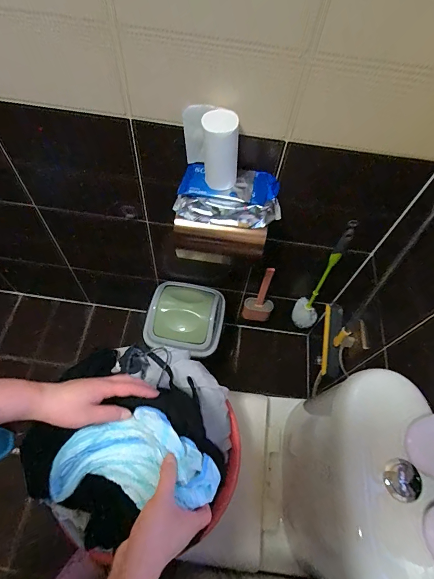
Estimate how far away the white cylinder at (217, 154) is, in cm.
63.5
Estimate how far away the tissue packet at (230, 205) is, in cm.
71.7
